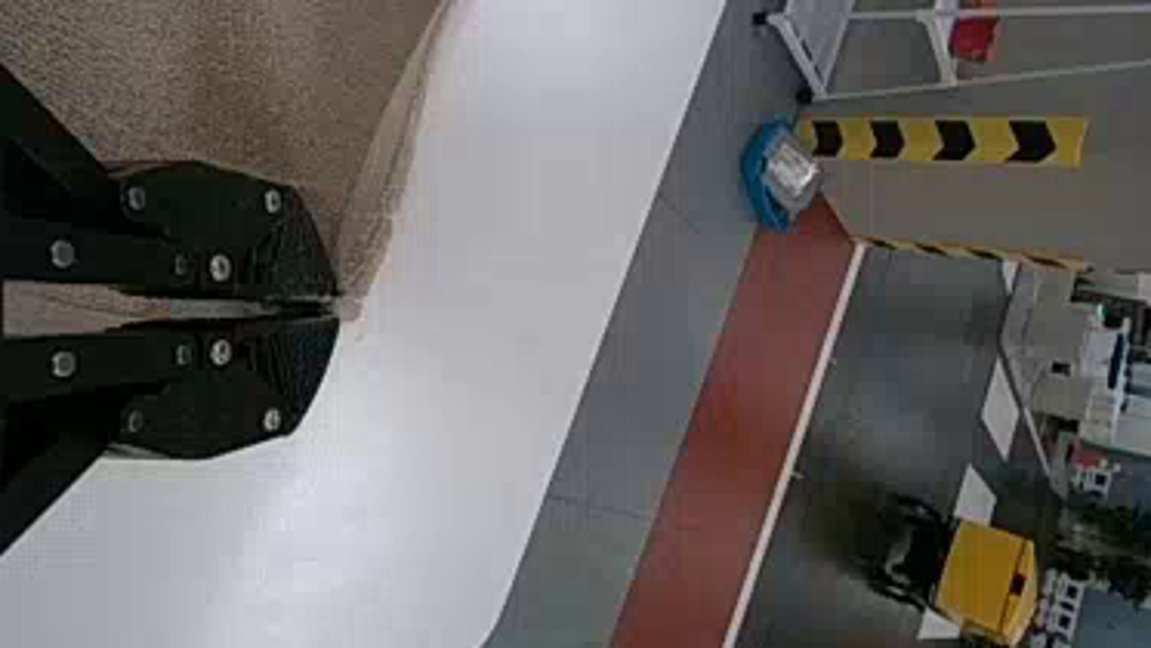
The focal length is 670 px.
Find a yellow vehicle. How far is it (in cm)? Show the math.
Location: (955, 566)
Edges: (941, 611), (972, 524)
Size in pixels = sqrt((972 - 941)**2 + (611 - 524)**2) = 92 px
True size ~ 51.7 cm
Depth = focal length * true size / size in pixels = 670 * 51.7 / 92 = 376.5 cm
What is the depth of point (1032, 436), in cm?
809.3
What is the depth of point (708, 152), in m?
1.91
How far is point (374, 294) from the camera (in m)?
0.29
